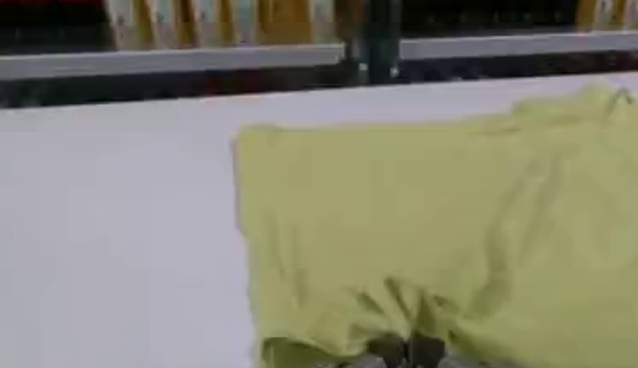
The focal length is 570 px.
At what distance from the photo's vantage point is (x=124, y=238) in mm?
378

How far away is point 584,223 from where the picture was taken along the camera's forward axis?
0.381m

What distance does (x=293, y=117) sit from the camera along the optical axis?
57.5 cm

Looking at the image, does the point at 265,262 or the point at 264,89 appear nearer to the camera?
the point at 265,262

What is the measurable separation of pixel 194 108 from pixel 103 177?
0.166 m

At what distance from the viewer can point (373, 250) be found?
360 millimetres

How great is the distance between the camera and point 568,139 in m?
0.517

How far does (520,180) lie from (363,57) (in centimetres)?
67.3

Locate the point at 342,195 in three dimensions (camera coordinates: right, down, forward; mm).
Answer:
(19, 9, 424)

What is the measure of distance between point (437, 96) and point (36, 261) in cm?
43.7

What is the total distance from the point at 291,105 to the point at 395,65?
538mm

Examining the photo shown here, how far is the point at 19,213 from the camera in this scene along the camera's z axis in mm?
411

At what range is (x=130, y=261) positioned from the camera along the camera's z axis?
1.159ft

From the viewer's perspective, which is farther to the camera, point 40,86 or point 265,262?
point 40,86

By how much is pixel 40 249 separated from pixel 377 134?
0.974ft

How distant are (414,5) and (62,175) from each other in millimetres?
870

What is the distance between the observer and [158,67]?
110.0 centimetres

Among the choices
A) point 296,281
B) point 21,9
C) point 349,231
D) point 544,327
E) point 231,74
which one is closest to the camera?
point 544,327

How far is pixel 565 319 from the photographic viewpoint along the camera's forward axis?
292mm

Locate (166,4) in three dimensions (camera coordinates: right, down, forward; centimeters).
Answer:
(-27.6, -32.8, 107.6)

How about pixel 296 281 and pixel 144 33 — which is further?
pixel 144 33

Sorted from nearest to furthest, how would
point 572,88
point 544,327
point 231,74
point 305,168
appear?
1. point 544,327
2. point 305,168
3. point 572,88
4. point 231,74

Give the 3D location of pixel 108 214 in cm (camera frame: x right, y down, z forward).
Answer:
(-14.5, 2.2, 40.6)
